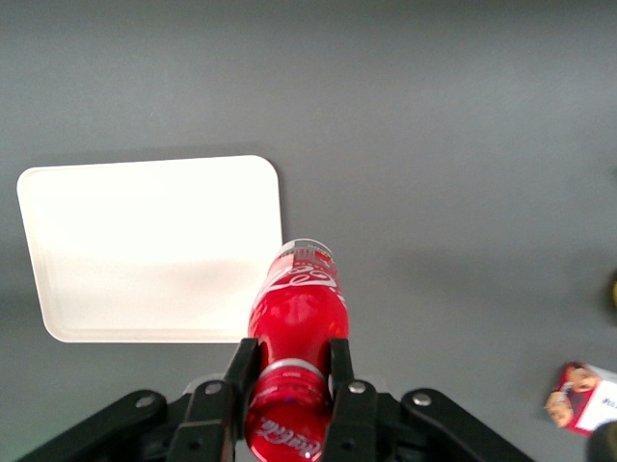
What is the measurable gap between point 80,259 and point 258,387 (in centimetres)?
52.9

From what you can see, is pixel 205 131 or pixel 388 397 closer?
pixel 388 397

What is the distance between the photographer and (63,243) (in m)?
0.541

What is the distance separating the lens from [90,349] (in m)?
0.574

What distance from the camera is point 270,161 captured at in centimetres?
49.6

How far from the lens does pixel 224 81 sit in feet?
1.577

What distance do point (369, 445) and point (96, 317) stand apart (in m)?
0.597

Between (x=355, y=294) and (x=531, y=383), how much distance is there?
0.286 metres

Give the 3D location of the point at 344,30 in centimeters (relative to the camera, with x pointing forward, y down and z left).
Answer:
(45.8, -25.0, -3.9)

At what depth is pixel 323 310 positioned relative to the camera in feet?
0.538

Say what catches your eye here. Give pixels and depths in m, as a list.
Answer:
- coke bottle [294, 318]: 0.156 m

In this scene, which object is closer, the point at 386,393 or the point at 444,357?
the point at 386,393

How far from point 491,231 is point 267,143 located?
1.046ft

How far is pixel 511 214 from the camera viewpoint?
485 mm

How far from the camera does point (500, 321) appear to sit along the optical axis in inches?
20.25

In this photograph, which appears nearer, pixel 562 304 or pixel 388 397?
pixel 388 397

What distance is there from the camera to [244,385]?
0.407 ft

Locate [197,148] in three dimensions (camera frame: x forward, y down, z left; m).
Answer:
(0.501, -0.112, 0.157)
